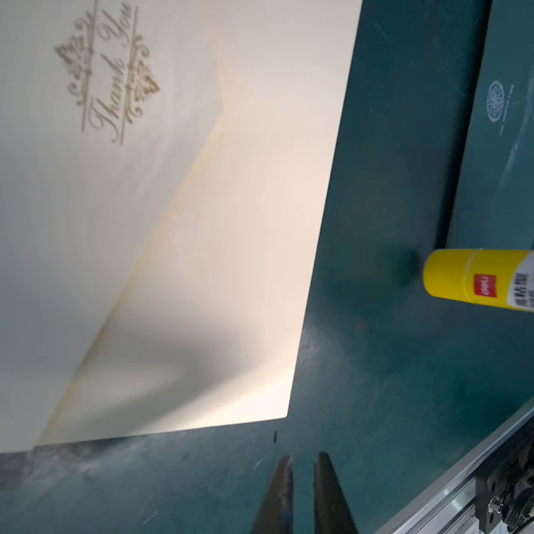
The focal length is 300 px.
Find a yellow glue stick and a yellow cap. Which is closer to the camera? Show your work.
Yellow glue stick: at (503, 279), depth ≈ 13.3 cm
Yellow cap: at (447, 265), depth ≈ 15.6 cm
Compare the depths: 13.3 < 15.6
Closer to the camera: yellow glue stick
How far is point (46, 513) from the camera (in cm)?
10.2
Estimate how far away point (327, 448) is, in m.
0.16
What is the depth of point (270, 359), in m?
0.13
